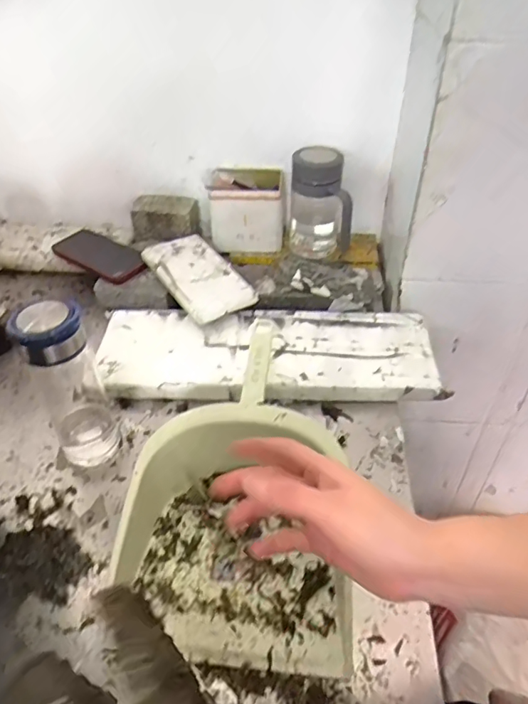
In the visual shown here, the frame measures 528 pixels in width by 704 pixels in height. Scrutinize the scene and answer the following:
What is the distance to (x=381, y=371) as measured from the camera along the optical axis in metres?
0.694

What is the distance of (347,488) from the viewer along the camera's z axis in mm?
334

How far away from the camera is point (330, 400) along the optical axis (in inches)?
27.01

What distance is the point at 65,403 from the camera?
0.670 meters

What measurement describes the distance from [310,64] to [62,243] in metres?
0.502

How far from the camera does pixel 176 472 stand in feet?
1.874

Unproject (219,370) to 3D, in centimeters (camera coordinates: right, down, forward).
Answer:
(-5.9, 2.5, 69.3)

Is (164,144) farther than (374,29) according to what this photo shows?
Yes

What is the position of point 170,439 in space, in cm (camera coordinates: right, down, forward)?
(-9.5, 8.9, 53.0)

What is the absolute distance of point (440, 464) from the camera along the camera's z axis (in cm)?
109.6

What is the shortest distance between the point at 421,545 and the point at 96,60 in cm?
84.7

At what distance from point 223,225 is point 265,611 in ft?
1.964

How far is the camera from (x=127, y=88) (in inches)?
33.59

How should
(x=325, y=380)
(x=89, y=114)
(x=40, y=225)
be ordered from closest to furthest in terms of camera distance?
(x=325, y=380)
(x=89, y=114)
(x=40, y=225)

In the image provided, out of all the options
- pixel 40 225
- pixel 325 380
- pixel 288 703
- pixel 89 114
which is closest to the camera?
pixel 288 703

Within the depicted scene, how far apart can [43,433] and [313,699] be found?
42.5cm

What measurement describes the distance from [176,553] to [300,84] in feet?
2.373

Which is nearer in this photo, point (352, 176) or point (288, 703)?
point (288, 703)

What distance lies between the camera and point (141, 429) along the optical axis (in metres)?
0.658

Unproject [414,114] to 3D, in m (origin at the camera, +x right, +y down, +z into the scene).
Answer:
(0.209, -0.331, 0.729)

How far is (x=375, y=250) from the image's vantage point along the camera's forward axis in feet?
3.097

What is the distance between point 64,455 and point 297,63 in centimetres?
67.7

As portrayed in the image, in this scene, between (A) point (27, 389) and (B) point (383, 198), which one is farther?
(B) point (383, 198)
